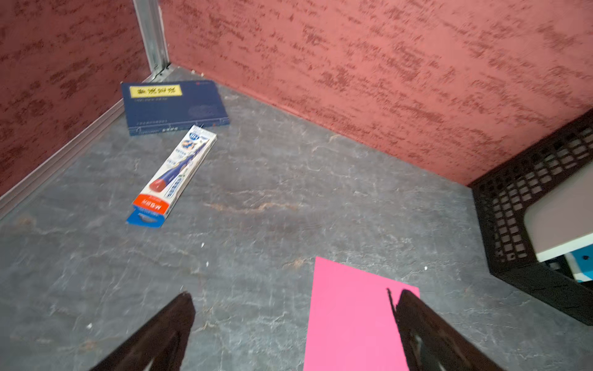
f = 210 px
fingertips to the paper located at (353, 335) under 12 cm? Write 1 for yes and 0 for no.
0

How far to the side of the end effector does the small boxed package located at (153, 204) lie?
It's 21.5 cm to the left.

How far should I advance the hand so its fingertips are level with the small boxed package located at (153, 204)?
20.8 cm more.

